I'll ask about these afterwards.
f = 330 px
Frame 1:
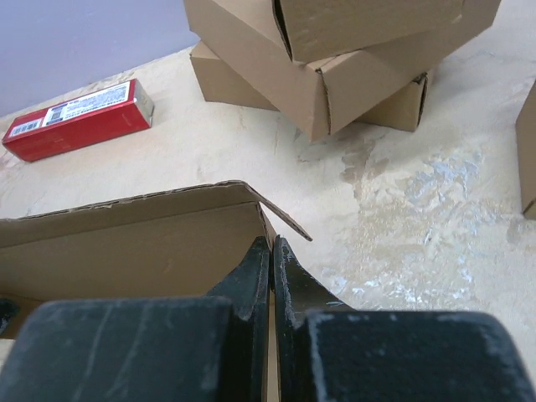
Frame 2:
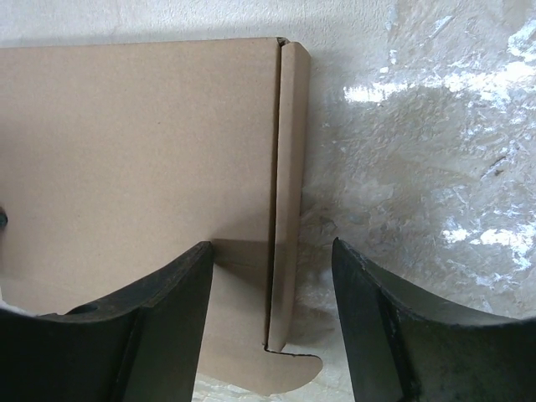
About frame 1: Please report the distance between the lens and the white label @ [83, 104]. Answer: roughly 40.9 cm
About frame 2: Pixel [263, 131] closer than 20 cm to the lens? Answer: yep
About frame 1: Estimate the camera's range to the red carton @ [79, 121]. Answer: roughly 39.9 cm
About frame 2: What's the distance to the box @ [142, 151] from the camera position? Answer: roughly 14.9 cm
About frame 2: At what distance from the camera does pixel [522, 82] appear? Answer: roughly 11.9 cm
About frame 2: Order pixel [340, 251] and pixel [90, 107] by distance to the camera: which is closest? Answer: pixel [340, 251]
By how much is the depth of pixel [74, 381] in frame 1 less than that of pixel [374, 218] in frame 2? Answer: 12.0 cm
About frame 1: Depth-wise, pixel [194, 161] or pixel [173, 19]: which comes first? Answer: pixel [194, 161]
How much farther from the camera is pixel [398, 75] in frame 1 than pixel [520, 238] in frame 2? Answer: 12.4 cm
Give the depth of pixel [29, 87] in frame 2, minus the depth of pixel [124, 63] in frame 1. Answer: -33.8 cm
